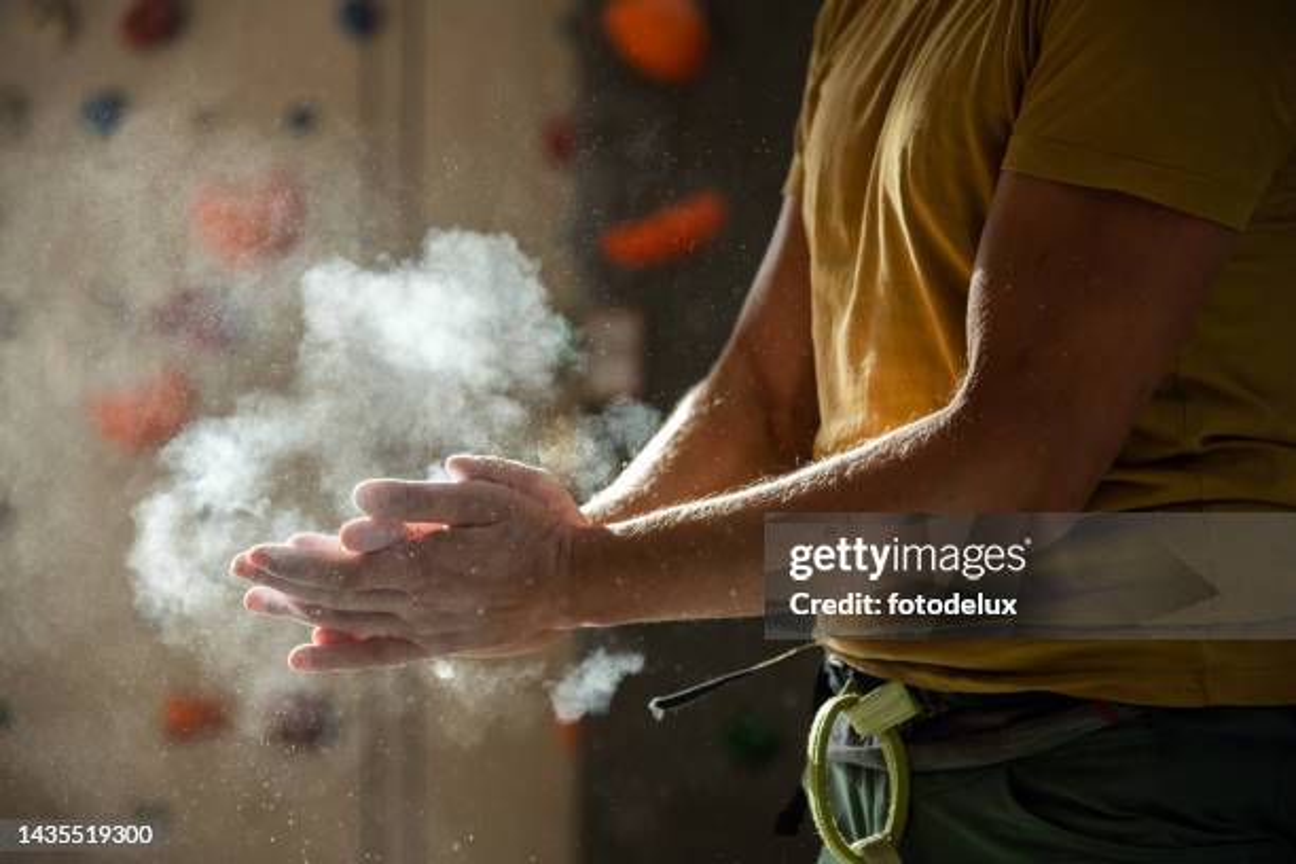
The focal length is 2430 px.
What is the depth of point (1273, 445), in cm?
254.0
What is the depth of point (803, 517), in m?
2.621
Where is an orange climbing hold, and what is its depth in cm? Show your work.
Position in the image: (666, 231)
Edges: (606, 255), (727, 208)
Span in the image = sqrt((727 - 606)**2 + (255 - 208)**2) = 130 px
Actual span ~ 17.0 cm
Depth = focal length * actual span / span in the image = 2430 * 17.0 / 130 = 317.8 cm
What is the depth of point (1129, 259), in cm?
246.8
